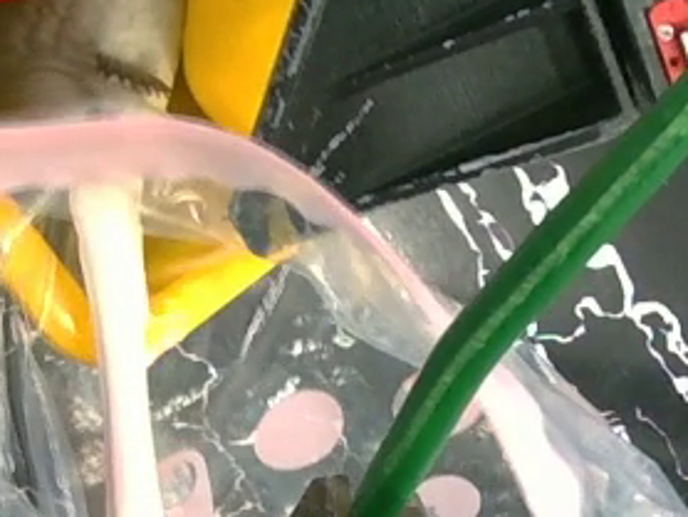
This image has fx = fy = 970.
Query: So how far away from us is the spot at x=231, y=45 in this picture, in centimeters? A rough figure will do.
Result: 25 centimeters.
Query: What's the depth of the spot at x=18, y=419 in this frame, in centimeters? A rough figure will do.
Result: 27 centimeters.
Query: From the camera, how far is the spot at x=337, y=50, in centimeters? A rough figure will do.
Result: 18 centimeters.
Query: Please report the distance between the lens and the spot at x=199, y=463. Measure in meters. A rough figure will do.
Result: 0.29 meters.
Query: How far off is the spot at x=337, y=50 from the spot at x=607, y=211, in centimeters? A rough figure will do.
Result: 8 centimeters.
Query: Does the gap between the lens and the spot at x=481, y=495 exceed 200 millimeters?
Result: Yes.
